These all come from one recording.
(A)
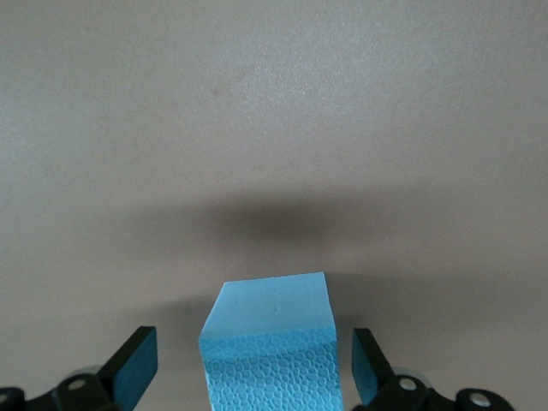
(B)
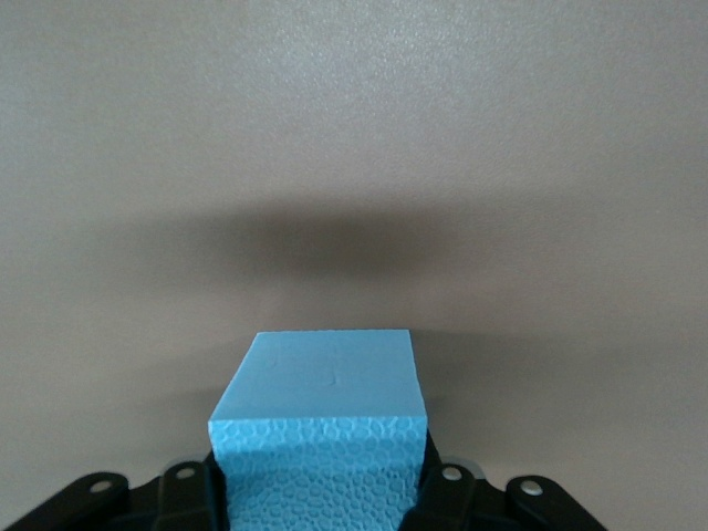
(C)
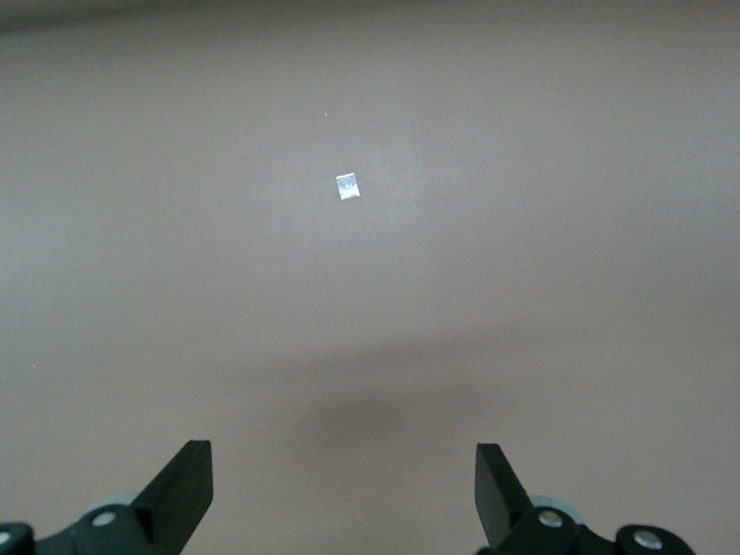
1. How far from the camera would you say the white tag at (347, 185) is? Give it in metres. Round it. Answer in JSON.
{"value_m": 0.57}
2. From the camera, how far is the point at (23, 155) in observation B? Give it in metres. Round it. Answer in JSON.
{"value_m": 0.15}
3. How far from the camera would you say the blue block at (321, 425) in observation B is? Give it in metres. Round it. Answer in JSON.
{"value_m": 0.11}
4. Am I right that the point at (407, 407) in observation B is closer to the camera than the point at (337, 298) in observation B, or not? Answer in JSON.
{"value": true}
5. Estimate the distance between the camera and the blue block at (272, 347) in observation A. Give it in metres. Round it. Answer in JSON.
{"value_m": 0.13}
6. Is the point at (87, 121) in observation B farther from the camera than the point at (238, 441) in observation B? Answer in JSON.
{"value": true}
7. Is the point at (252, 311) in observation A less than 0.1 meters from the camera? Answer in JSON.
{"value": false}
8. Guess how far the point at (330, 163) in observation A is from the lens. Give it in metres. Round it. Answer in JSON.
{"value_m": 0.18}
